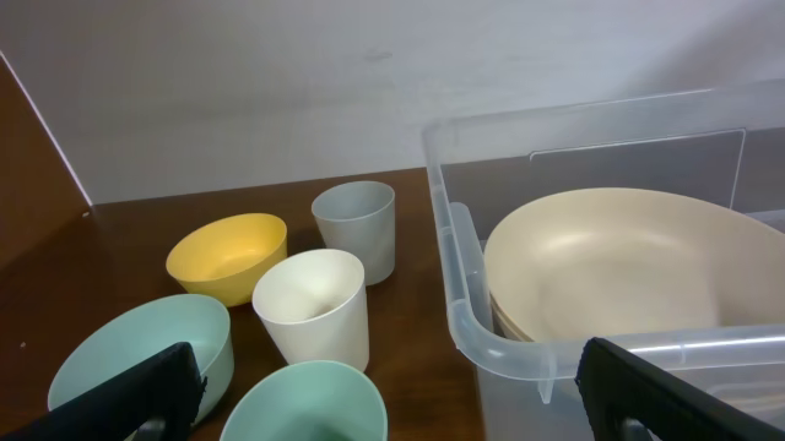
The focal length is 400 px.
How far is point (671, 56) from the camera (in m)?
0.540
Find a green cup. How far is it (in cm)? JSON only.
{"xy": [314, 403], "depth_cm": 21.5}
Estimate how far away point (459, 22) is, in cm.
52.5
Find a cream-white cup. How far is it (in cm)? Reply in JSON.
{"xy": [309, 292], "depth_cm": 30.9}
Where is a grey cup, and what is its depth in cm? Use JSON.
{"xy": [350, 221], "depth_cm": 33.8}
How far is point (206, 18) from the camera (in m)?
0.527
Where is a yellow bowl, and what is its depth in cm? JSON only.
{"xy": [218, 261], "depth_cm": 44.4}
